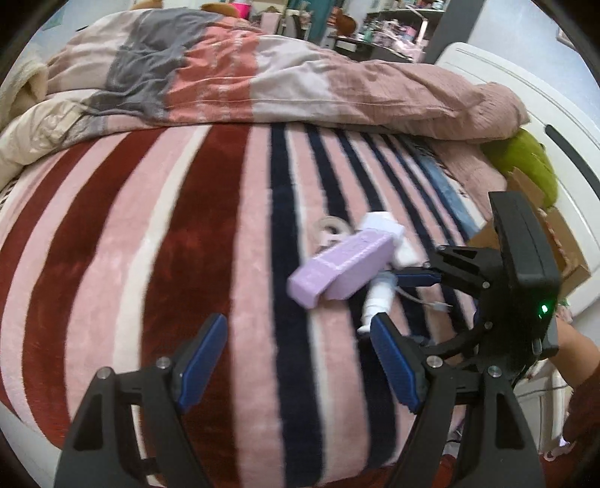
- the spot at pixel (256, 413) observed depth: 13 cm.
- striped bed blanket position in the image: (157, 240)
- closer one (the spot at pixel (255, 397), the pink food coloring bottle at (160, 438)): Not in the image.
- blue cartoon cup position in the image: No blue cartoon cup visible.
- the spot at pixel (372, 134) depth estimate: 50 cm.
